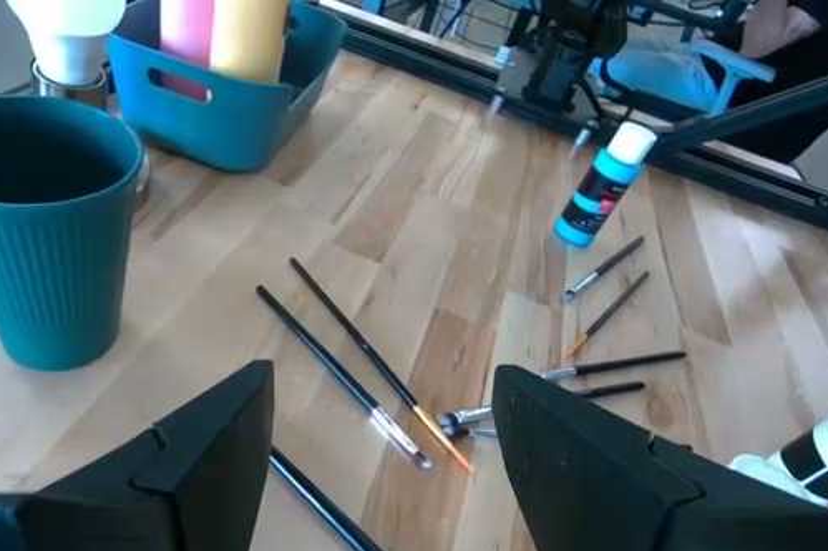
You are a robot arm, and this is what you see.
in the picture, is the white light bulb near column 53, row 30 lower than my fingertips No
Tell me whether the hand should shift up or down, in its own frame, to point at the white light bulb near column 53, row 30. Up
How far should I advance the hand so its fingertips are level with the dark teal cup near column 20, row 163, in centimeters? Around 14.9 centimeters
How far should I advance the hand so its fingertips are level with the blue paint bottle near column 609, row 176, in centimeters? Around 32.4 centimeters
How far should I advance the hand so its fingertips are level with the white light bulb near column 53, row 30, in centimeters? Around 20.0 centimeters
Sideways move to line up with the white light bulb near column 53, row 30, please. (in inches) Left: 6.0 inches
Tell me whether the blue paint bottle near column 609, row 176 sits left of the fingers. No
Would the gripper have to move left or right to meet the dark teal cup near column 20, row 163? Left
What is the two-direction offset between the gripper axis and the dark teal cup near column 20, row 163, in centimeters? Left: 15.3 centimeters and up: 3.3 centimeters
